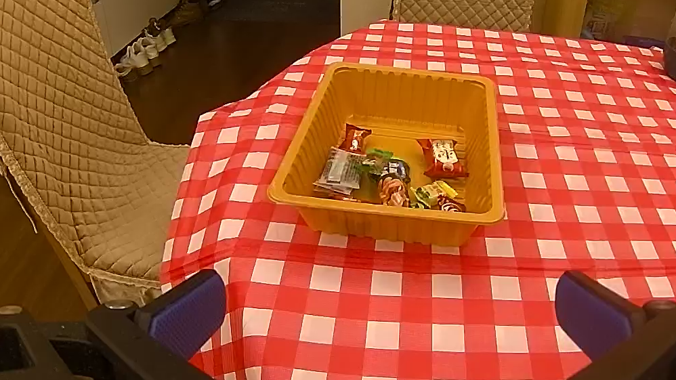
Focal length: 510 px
Guess how far the yellow container located at (402, 106) is from the lens. Give it in mm. Leave out the unit.
Answer:
671
How wide is the yellow container located at (402, 106), so I know how far to open the claw in mm? Leave out the unit.
Answer:
216
